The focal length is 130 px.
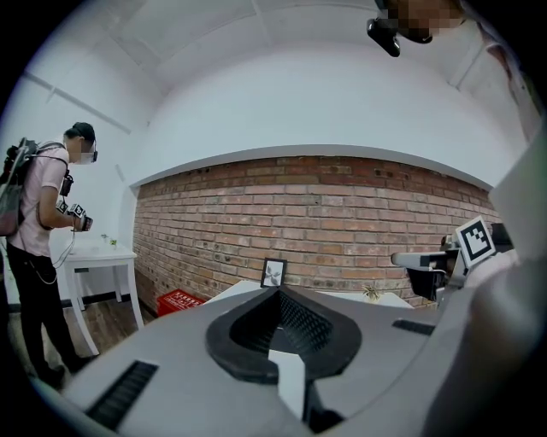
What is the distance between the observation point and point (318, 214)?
2.021ft

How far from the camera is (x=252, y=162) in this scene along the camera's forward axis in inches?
29.15

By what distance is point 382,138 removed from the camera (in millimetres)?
441

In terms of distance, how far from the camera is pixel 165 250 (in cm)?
86.1

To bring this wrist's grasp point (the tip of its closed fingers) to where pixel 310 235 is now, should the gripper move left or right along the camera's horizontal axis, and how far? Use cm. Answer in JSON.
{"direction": "right", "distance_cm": 16.3}

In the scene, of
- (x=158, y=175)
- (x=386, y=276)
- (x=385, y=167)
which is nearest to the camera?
(x=386, y=276)

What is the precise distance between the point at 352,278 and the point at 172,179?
4.886 ft

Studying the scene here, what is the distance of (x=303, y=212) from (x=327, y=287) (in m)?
0.392

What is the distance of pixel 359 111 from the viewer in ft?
1.575

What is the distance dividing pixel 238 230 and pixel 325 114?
0.778m

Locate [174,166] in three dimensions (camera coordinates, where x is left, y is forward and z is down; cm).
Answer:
(71.9, 74.5, -37.7)

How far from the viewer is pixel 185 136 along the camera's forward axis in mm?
769

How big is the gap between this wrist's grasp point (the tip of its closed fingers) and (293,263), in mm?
539

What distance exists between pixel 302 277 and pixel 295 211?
0.336 m

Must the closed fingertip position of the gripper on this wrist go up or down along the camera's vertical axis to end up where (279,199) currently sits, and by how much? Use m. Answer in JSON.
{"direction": "up", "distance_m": 0.161}

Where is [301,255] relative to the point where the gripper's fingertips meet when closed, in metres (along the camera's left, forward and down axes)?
(-0.118, 0.502, 0.124)

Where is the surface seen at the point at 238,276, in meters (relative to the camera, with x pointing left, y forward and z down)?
(0.212, 0.678, 0.326)

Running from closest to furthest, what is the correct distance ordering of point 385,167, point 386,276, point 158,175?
point 386,276
point 385,167
point 158,175

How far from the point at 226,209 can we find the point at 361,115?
2.992 feet

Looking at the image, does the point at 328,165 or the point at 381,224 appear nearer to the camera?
the point at 381,224

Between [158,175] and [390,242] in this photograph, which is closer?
[390,242]

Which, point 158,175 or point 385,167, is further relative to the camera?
point 158,175

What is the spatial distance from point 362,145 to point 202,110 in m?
1.169

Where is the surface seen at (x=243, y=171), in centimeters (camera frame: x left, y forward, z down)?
(19.9, 75.0, -29.8)

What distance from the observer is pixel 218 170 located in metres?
0.801

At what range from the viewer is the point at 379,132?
1.468 feet

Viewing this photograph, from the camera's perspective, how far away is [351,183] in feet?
1.939
